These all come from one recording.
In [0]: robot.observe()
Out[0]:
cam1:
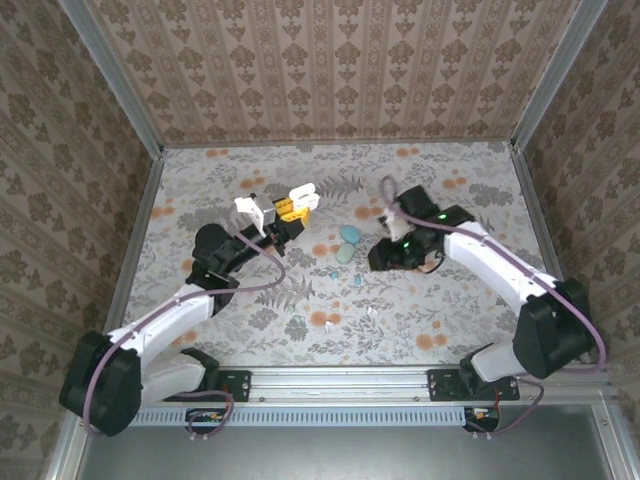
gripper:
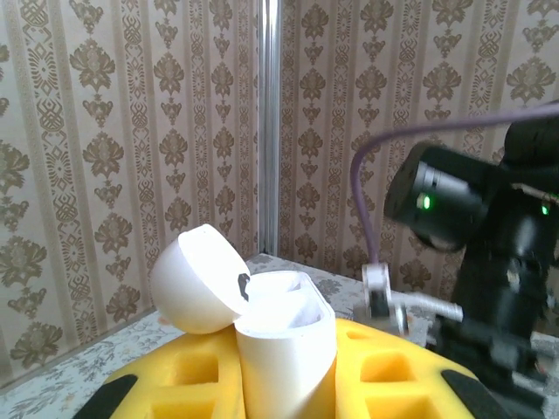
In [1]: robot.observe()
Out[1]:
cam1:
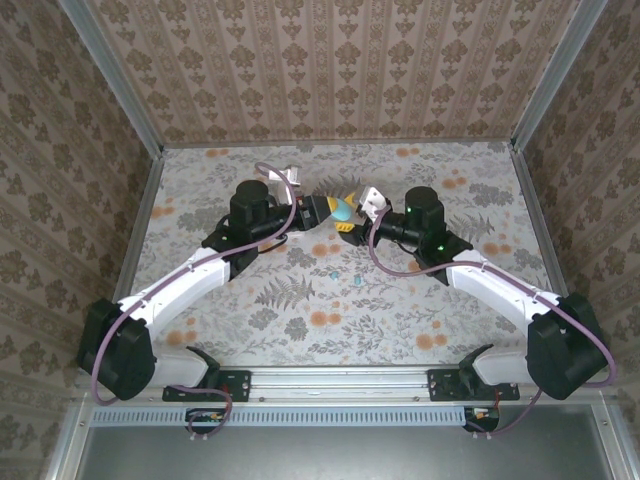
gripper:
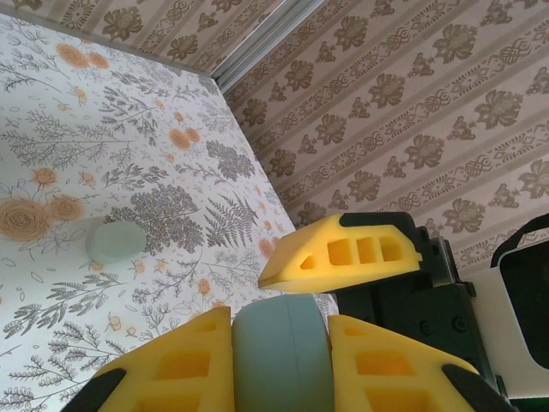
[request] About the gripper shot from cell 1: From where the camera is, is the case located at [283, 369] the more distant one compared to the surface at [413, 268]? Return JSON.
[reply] {"answer": false}
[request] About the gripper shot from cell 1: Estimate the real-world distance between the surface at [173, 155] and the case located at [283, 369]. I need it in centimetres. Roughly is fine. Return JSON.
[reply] {"answer_cm": 49}
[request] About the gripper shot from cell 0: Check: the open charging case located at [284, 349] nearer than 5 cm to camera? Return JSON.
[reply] {"answer": false}
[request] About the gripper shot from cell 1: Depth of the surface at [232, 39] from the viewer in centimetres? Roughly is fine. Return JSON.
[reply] {"answer_cm": 72}
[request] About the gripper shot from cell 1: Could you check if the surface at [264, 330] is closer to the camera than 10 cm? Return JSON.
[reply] {"answer": true}
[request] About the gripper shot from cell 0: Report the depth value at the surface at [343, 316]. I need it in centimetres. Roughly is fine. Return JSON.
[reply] {"answer_cm": 63}
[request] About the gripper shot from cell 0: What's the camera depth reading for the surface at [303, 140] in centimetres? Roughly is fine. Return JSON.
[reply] {"answer_cm": 84}
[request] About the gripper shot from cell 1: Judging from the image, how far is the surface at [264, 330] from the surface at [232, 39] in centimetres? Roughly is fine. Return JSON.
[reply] {"answer_cm": 76}
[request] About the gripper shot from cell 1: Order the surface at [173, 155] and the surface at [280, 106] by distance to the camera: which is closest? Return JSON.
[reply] {"answer": "surface at [173, 155]"}
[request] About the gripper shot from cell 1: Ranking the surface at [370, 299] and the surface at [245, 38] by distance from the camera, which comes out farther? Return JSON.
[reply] {"answer": "surface at [245, 38]"}
